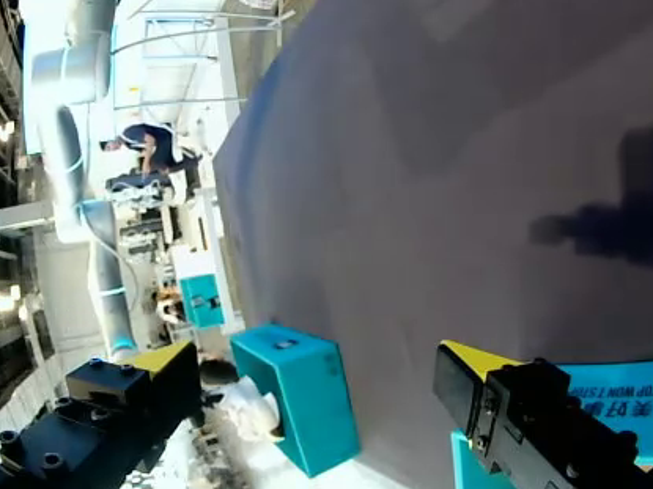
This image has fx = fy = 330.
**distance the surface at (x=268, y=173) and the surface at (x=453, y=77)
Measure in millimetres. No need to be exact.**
564

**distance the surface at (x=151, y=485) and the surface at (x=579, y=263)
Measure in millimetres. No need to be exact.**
8099

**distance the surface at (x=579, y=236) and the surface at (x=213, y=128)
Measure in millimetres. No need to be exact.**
3601

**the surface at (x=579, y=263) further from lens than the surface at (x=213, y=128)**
no

